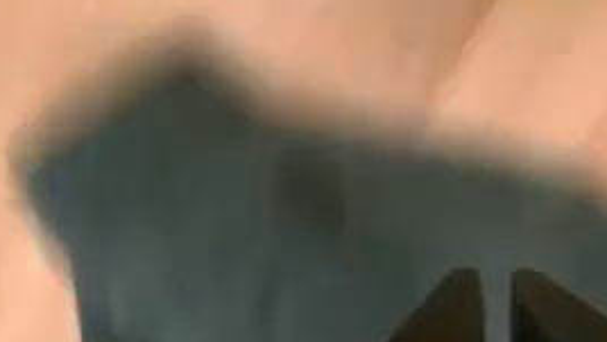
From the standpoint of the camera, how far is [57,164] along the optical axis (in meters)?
0.244

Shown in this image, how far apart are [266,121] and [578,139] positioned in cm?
9.9

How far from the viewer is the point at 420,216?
0.238 metres

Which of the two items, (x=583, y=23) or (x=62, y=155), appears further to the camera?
(x=62, y=155)

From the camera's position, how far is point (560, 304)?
0.086 metres

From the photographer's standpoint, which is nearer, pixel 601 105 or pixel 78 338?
pixel 601 105

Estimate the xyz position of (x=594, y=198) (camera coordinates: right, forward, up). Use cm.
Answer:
(9.6, 23.1, -0.9)

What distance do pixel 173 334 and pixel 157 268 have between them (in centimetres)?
2.5

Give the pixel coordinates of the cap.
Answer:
(266, 263)

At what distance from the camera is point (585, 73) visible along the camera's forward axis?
0.218 m

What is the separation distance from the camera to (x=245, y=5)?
0.222 m

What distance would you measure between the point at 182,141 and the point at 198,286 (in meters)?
0.050

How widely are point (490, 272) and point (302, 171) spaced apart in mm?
72

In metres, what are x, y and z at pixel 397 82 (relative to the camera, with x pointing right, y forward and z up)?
(0.029, 0.225, 0.027)

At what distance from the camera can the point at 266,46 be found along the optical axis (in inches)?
8.87

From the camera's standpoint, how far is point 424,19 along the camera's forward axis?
218 mm

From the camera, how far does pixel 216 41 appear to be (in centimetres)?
22.7
